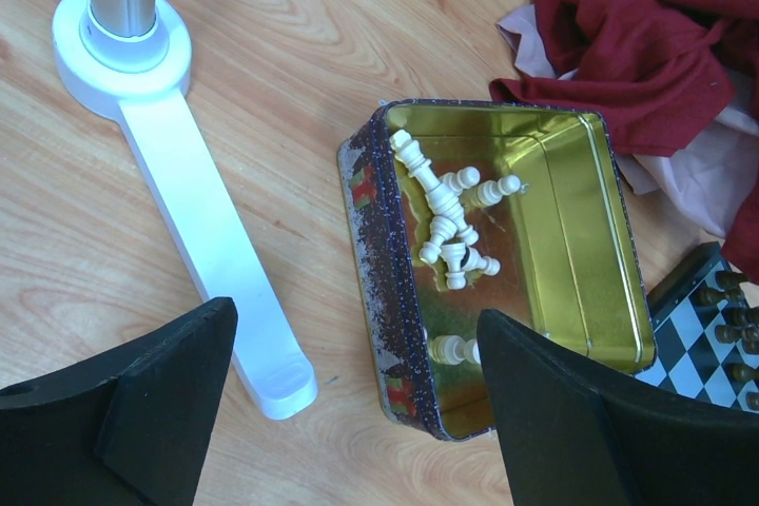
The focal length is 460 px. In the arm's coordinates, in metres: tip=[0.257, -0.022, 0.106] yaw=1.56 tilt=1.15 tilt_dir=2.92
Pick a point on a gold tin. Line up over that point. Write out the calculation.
Gold tin: pixel (567, 287)
Going straight down, the gripper lands at: (286, 329)
Gap right in the picture ≈ 0.205 m
Gap up in the picture ≈ 0.040 m
Picture right, in the arm's axes = (cos(yaw), sin(yaw)) = (cos(1.56), sin(1.56)) = (0.011, 1.000)
Picture up, in the arm's axes = (-sin(yaw), cos(yaw)) = (-1.000, 0.011)
Move = gap right × picture right + gap up × picture up = 0.205 × (0.011, 1.000) + 0.040 × (-1.000, 0.011) = (-0.038, 0.205) m
New position = tip + move = (0.257, -0.022) + (-0.038, 0.205) = (0.219, 0.183) m
Length of the move = √((-0.038)² + 0.205²) = 0.208 m
Already lined up (within 0.02 m)? 0.208 ≥ 0.02, so no
